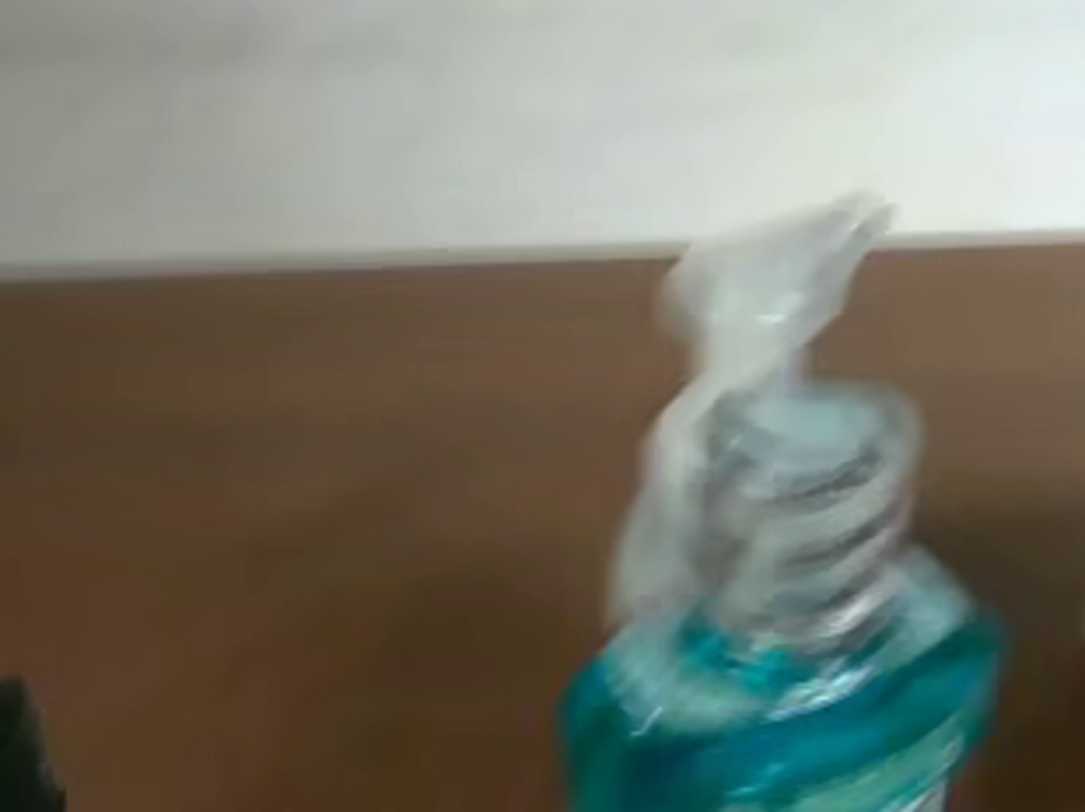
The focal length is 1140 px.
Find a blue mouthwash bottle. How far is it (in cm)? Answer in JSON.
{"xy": [771, 719], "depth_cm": 17.3}
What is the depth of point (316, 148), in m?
0.608
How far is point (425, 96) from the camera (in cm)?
59.8
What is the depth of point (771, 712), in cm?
17.3
